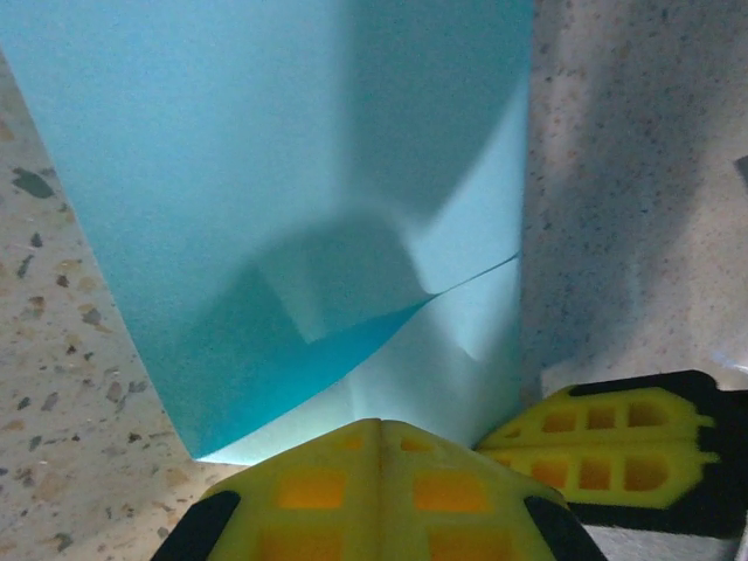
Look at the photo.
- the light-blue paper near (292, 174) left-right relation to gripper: Left.
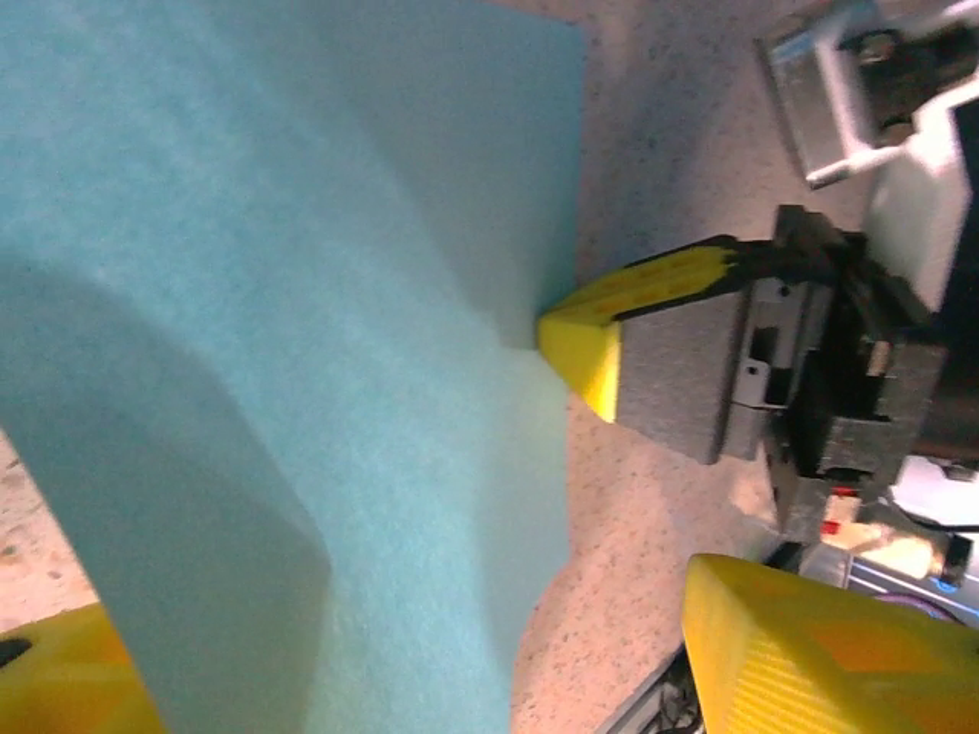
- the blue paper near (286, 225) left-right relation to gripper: Left.
